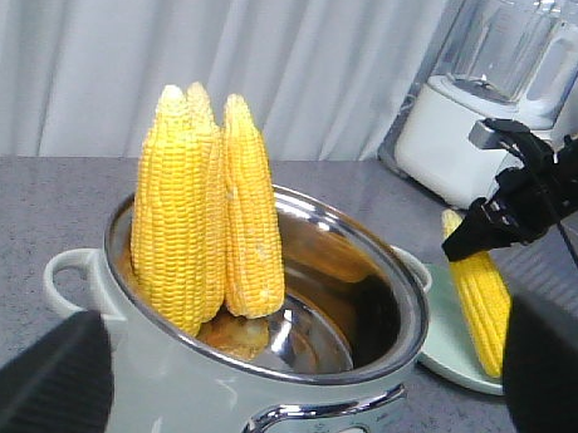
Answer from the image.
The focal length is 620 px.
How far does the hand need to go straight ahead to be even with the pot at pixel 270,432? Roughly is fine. Around 0.17 metres forward.
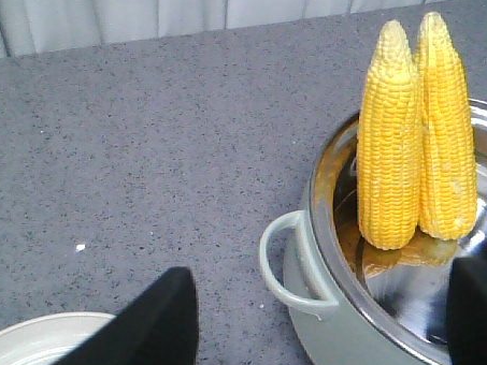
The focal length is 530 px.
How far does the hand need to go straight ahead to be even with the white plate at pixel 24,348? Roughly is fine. Around 0.20 metres forward.
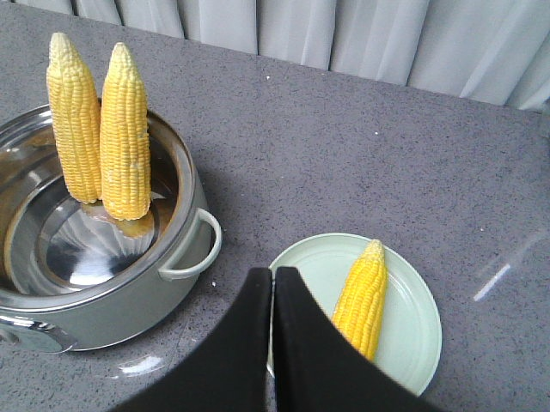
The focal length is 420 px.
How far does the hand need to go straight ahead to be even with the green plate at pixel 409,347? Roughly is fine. Around 0.24 metres forward.
